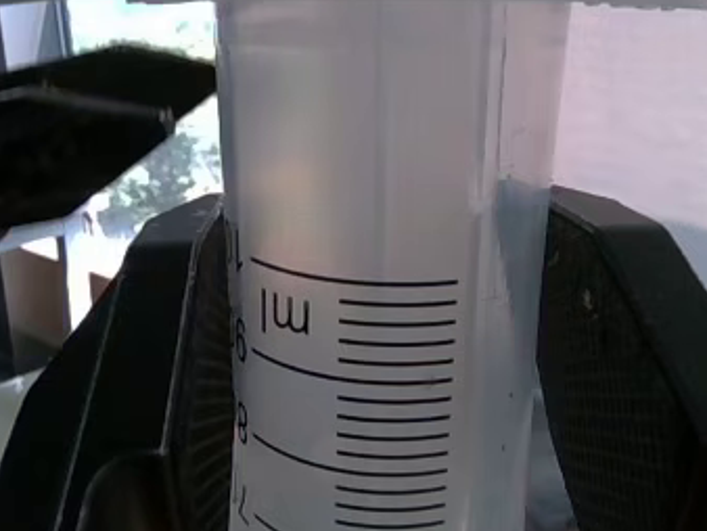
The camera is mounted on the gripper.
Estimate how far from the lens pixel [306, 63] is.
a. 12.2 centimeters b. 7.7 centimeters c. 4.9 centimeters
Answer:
b
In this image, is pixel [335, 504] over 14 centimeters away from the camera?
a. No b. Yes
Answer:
a
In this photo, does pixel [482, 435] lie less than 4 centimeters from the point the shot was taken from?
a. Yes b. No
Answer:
b
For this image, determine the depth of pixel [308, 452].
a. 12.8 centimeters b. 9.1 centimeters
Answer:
b
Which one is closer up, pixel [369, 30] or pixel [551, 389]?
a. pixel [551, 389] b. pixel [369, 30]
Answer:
b
